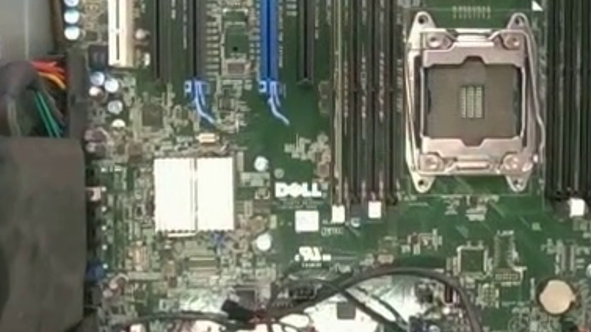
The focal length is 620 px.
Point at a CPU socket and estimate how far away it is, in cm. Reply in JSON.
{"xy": [472, 116], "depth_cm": 36.2}
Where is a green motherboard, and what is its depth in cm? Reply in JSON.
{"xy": [347, 46], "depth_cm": 35.8}
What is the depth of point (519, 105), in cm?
36.3
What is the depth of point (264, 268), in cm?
36.4
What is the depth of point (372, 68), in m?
0.359
